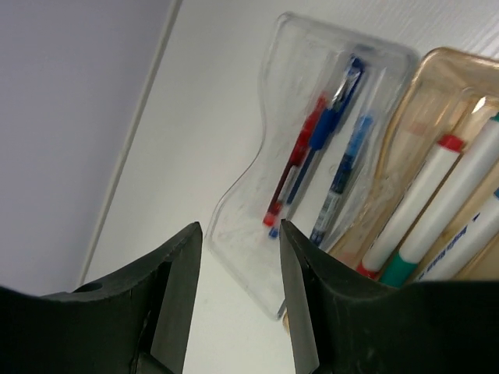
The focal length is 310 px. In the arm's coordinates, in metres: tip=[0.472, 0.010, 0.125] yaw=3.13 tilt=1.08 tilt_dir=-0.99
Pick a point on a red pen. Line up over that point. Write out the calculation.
Red pen: at (300, 148)
Spot straight below the gripper: (340, 211)
Error right in the image ~ -0.032 m
Error up in the image ~ 0.046 m
Image right, in the arm's axes = (cos(yaw), sin(yaw)) = (cos(3.13), sin(3.13)) = (-1.000, 0.012)
Image up, in the arm's axes = (-sin(yaw), cos(yaw)) = (-0.012, -1.000)
Move = error right * image right + error up * image up = -0.032 * (-1.000, 0.012) + 0.046 * (-0.012, -1.000) = (0.031, -0.046) m
Target = tip + move = (0.472, 0.010) + (0.031, -0.046) = (0.503, -0.036) m
Distance to move = sqrt(0.031**2 + (-0.046)**2) = 0.055 m
Lined up before the move (within 0.02 m)? 0.055 >= 0.02, so no
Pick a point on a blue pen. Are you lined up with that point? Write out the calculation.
Blue pen: at (330, 118)
Spot straight below the gripper: (340, 211)
Error right in the image ~ -0.006 m
Error up in the image ~ 0.064 m
Image right, in the arm's axes = (cos(yaw), sin(yaw)) = (cos(3.13), sin(3.13)) = (-1.000, 0.012)
Image up, in the arm's axes = (-sin(yaw), cos(yaw)) = (-0.012, -1.000)
Move = error right * image right + error up * image up = -0.006 * (-1.000, 0.012) + 0.064 * (-0.012, -1.000) = (0.005, -0.064) m
Target = tip + move = (0.472, 0.010) + (0.005, -0.064) = (0.477, -0.054) m
Distance to move = sqrt(0.005**2 + (-0.064)**2) = 0.064 m
Lined up (within 0.02 m)? 0.064 >= 0.02, so no
